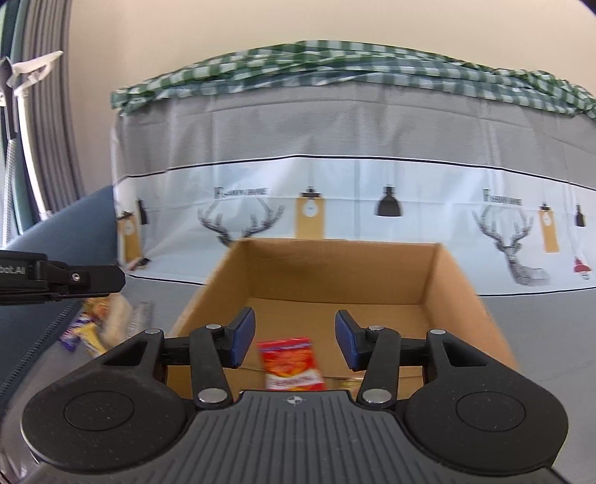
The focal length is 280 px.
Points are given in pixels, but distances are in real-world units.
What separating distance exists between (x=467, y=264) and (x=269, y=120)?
0.52 m

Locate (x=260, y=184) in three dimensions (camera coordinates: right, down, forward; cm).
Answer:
(-7.2, -13.7, 57.9)

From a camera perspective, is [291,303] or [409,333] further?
[291,303]

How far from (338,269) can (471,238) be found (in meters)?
0.36

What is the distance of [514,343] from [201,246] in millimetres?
629

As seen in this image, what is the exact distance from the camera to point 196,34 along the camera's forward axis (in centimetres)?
61.1

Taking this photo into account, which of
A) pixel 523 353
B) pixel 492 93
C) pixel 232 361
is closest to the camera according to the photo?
pixel 232 361

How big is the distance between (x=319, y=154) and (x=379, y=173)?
13.3 centimetres

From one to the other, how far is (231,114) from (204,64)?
179 mm

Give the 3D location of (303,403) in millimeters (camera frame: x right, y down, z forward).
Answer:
(2, 34, 55)

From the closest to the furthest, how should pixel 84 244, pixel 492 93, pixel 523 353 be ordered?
pixel 523 353 → pixel 84 244 → pixel 492 93

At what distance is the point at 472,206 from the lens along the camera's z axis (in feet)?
1.72

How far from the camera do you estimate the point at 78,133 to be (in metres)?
0.75

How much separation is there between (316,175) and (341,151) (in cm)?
7.5

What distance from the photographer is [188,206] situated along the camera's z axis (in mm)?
604

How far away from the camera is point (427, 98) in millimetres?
507

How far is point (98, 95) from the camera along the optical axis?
2.269 ft

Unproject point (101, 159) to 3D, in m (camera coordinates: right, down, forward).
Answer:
(-0.704, -0.328, 0.797)

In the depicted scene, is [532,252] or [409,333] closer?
[409,333]

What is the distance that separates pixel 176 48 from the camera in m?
0.63

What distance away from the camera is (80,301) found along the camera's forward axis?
0.41 m

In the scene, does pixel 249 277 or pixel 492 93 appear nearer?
pixel 249 277

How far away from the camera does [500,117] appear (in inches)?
19.31
